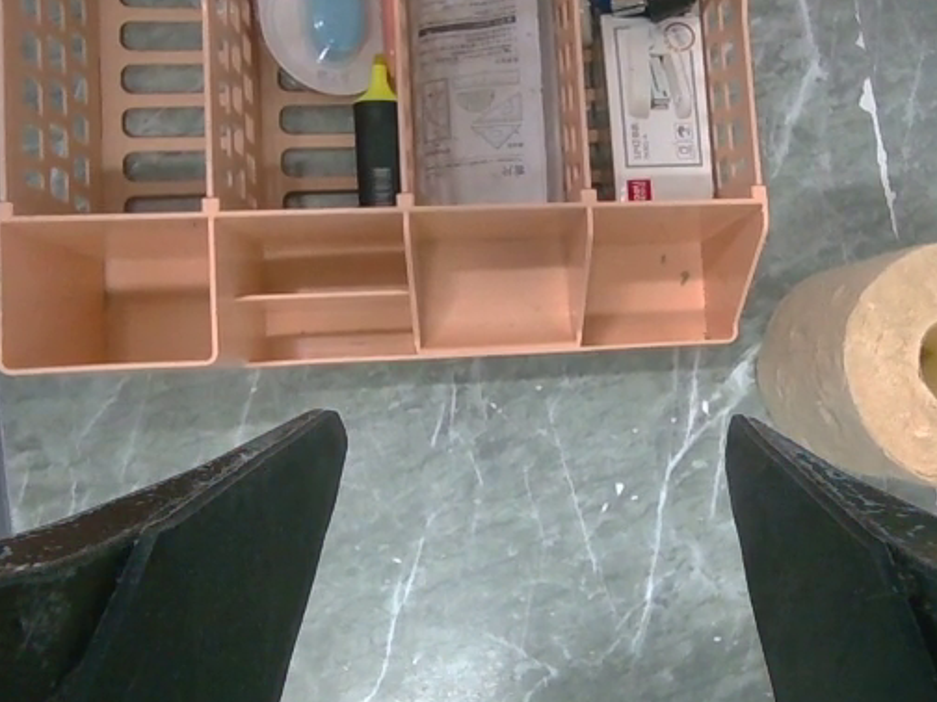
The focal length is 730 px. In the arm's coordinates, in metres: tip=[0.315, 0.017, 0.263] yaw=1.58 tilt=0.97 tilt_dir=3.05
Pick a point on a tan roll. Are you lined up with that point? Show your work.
Tan roll: pixel (915, 363)
Where the gripper would land if lowered vertically: (499, 422)
Gap right in the picture ≈ 0.177 m
Gap up in the picture ≈ 0.027 m
Picture right, in the arm's axes = (cos(yaw), sin(yaw)) = (cos(1.58), sin(1.58)) = (-0.009, 1.000)
Picture up, in the arm's axes = (-sin(yaw), cos(yaw)) = (-1.000, -0.009)
Move = gap right × picture right + gap up × picture up = 0.177 × (-0.009, 1.000) + 0.027 × (-1.000, -0.009) = (-0.029, 0.177) m
Goal = tip + move = (0.315, 0.017) + (-0.029, 0.177) = (0.286, 0.194) m
Distance to move = √((-0.029)² + 0.177²) = 0.179 m
Lined up (within 0.02 m)? 0.179 ≥ 0.02, so no
